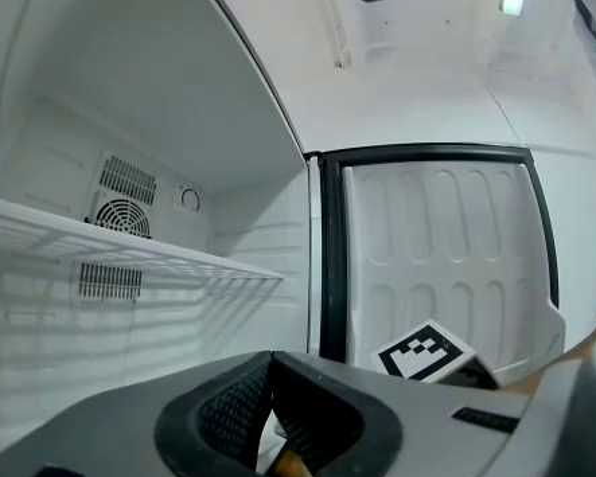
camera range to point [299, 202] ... 0.35m
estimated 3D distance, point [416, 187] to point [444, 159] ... 0.09m
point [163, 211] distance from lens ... 0.29m
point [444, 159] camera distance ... 0.32m
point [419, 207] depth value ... 0.31m
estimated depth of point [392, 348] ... 0.16m
